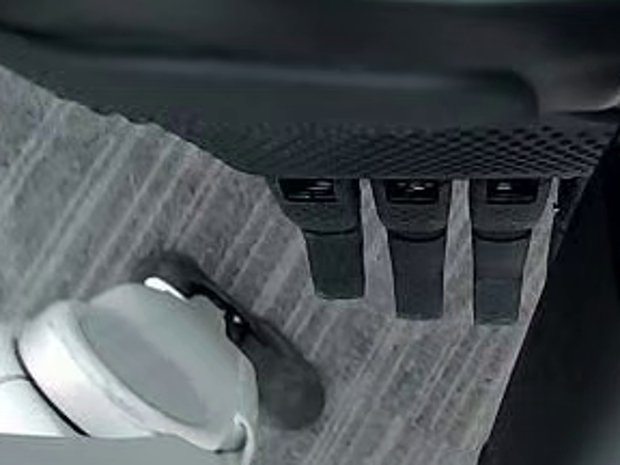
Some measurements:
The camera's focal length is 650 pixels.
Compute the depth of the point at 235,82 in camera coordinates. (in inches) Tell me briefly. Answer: Maybe 2.7 in.
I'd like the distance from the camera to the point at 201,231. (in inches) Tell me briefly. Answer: Roughly 21.3 in from the viewpoint.
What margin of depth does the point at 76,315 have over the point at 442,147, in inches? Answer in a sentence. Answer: My estimate is 7.5 in.
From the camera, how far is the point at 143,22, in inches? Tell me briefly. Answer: 2.4 in, roughly.
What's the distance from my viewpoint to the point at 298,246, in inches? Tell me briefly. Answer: About 21.8 in from the camera.
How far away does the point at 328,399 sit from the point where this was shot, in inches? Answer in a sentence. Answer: The depth is 22.2 in.
